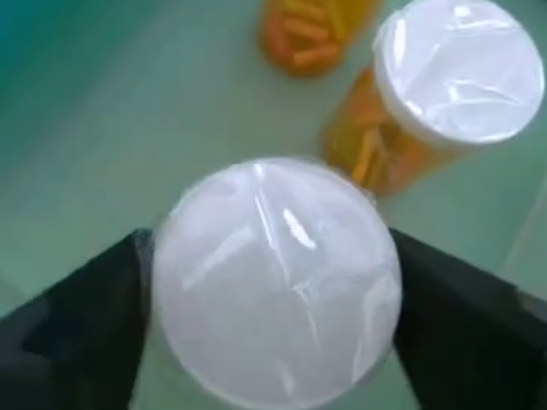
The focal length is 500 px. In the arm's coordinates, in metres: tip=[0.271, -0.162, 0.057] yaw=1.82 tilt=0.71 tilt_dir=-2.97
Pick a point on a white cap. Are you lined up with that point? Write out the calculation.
White cap: pixel (274, 283)
Spot straight below the gripper: (277, 255)
Error right in the image ~ -0.003 m
Error up in the image ~ -0.008 m
Image right, in the arm's axes = (cos(yaw), sin(yaw)) = (cos(1.82), sin(1.82)) = (-0.247, 0.969)
Image up, in the arm's axes = (-sin(yaw), cos(yaw)) = (-0.969, -0.247)
Move = error right * image right + error up * image up = -0.003 * (-0.247, 0.969) + (-0.008) * (-0.969, -0.247) = (0.008, -0.001) m
Goal = tip + move = (0.271, -0.162) + (0.008, -0.001) = (0.279, -0.163) m
Length of the move = sqrt(0.008**2 + (-0.001)**2) = 0.008 m
Lined up (within 0.02 m)? 0.008 < 0.02, so yes
